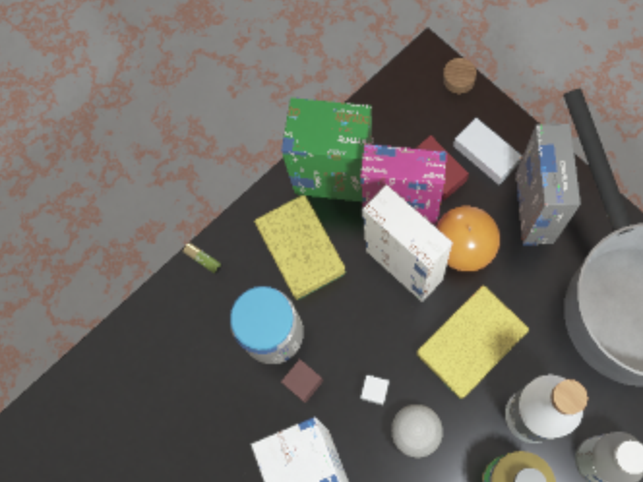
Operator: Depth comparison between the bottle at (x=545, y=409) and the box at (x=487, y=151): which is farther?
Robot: The box
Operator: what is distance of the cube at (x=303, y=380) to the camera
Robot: Approx. 1035 millimetres
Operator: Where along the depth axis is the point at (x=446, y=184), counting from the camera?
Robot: Approx. 1087 millimetres
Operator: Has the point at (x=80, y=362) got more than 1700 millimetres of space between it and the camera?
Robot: No
